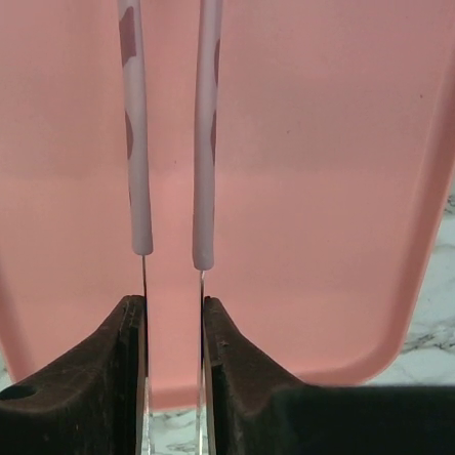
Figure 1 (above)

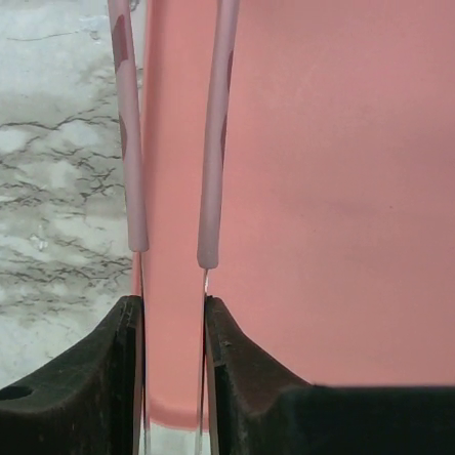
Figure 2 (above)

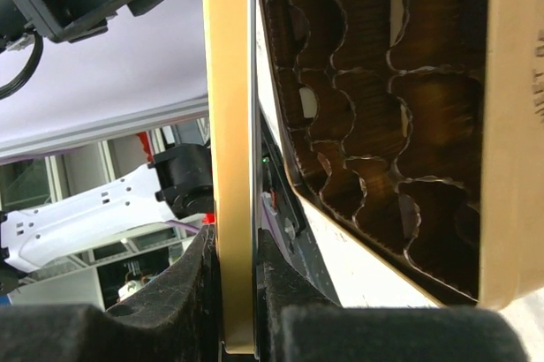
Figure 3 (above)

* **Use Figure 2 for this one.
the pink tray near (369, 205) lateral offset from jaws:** Right by 11 centimetres.
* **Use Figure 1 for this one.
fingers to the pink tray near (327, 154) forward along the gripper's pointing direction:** 8 centimetres.
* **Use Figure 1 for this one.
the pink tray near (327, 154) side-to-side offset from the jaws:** Right by 7 centimetres.
